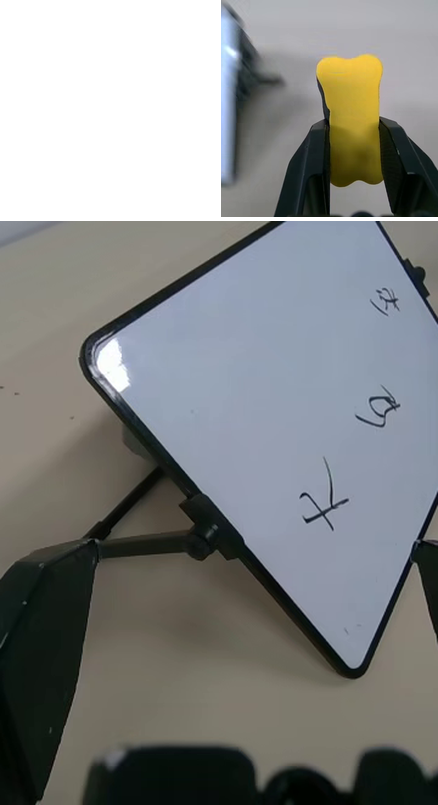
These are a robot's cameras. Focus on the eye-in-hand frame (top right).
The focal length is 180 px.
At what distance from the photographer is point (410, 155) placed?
65mm

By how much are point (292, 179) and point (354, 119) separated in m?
0.04

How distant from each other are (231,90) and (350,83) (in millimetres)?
164

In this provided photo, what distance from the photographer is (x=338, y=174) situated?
89mm

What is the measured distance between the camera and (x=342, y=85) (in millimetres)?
90

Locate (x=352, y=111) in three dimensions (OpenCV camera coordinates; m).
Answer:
(0.012, 0.002, 0.088)

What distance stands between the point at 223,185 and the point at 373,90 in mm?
201

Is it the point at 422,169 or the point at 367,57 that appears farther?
the point at 367,57

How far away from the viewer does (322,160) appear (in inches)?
2.51

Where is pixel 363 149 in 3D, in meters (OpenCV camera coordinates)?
(0.017, 0.020, 0.088)

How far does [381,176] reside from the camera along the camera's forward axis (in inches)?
3.51

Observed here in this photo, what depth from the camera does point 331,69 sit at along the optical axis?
0.09 metres

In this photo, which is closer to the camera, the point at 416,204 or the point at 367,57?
the point at 416,204

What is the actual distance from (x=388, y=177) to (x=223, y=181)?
0.20 m

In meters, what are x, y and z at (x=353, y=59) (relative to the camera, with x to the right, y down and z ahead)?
(0.013, -0.026, 0.093)

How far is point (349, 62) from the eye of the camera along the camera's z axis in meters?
0.09

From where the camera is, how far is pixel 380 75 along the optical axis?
93 mm

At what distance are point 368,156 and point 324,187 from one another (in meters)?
0.03

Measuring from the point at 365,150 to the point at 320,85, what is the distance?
1.57 inches

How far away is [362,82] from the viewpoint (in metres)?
0.09
